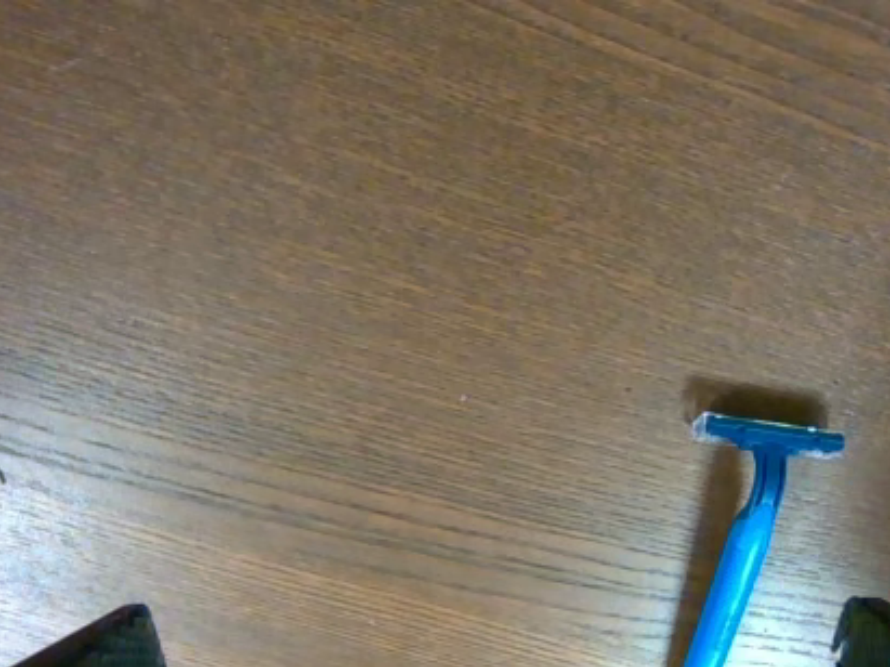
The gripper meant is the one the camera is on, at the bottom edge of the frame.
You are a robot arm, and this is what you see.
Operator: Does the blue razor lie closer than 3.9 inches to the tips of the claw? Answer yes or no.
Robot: No
